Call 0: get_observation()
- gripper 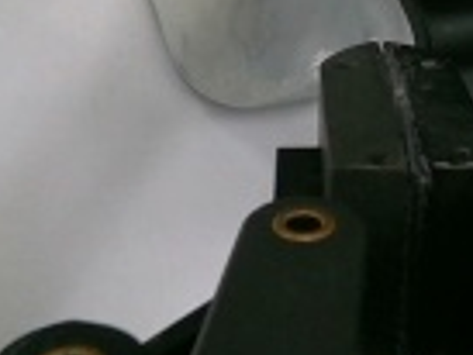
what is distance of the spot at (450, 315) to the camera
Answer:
8.5 cm
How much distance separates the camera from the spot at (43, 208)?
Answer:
17.5 cm
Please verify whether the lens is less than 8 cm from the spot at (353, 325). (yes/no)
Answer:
Yes
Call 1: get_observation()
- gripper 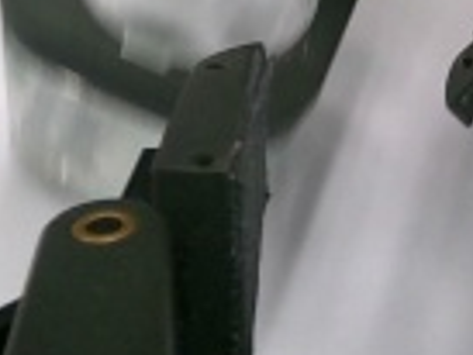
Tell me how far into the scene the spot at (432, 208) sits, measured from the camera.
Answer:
25.2 cm
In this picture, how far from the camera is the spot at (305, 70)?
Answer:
16.1 cm
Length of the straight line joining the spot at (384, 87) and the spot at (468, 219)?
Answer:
5.4 cm
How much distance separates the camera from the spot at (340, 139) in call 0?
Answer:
8.5 cm
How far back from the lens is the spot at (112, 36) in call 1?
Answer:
15.4 cm
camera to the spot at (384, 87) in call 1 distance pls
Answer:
26.5 cm
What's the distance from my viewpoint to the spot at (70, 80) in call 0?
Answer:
18.7 cm
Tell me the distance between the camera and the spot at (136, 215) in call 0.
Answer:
17.8 cm
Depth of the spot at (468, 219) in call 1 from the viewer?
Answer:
25.3 cm
